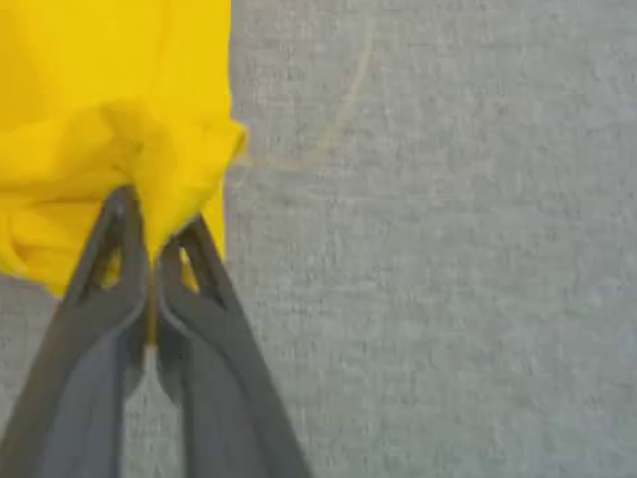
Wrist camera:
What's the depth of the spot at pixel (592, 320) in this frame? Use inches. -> 6.4 in.
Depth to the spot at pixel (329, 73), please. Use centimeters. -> 17.2 cm.
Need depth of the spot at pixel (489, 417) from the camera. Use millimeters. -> 152 mm.
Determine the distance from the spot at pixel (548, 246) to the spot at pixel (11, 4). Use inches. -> 5.4 in.
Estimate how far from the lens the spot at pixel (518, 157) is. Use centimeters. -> 17.4 cm.
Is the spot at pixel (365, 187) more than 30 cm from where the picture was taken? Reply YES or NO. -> NO.
